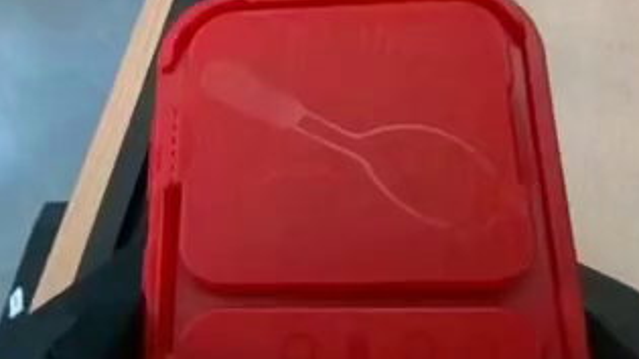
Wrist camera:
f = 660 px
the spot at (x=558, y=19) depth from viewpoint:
17 centimeters
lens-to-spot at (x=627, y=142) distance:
16 centimeters
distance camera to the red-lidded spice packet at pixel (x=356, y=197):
7 centimeters
